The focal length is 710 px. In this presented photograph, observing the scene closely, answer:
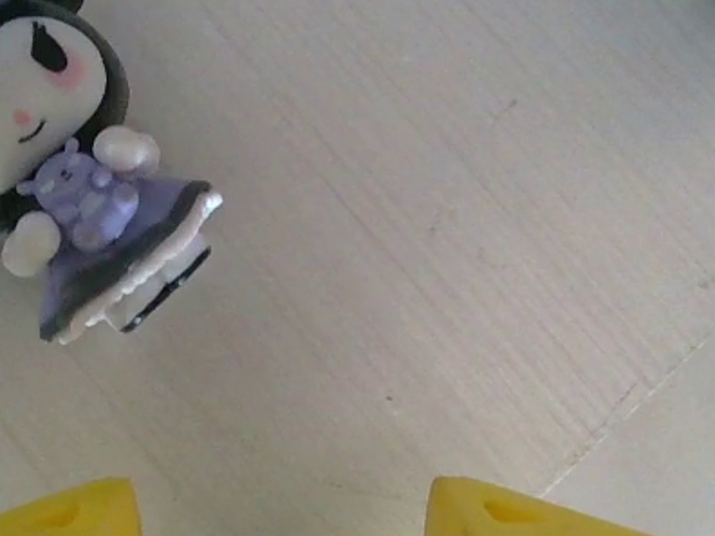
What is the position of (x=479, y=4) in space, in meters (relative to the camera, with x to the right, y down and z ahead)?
(0.022, -0.048, 0.131)

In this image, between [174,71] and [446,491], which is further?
[174,71]

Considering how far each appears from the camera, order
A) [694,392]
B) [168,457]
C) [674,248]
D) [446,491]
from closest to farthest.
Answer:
[446,491], [168,457], [674,248], [694,392]

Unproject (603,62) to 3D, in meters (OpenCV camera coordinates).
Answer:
(0.044, -0.037, 0.134)

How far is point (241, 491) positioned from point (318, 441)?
0.015 meters

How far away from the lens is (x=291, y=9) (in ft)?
0.409

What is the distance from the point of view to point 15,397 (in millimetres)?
108

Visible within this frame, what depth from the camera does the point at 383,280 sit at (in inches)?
4.77

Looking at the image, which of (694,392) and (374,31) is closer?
(374,31)

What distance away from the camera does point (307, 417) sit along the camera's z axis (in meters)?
0.116

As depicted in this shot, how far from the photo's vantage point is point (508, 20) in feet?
0.431

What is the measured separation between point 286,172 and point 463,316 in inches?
1.52

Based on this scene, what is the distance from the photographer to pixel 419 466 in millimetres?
118

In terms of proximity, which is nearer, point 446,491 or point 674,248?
point 446,491

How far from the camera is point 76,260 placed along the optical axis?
9.4 centimetres

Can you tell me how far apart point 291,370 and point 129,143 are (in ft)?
0.149

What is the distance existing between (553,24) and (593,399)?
67 millimetres

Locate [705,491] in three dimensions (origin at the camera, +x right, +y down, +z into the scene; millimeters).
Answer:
(89, 58, 196)

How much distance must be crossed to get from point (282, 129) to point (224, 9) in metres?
0.024

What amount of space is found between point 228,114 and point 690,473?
0.506ft

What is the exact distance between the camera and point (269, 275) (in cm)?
11.8

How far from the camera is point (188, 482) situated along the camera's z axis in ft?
0.365

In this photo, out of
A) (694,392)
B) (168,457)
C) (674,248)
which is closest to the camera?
(168,457)
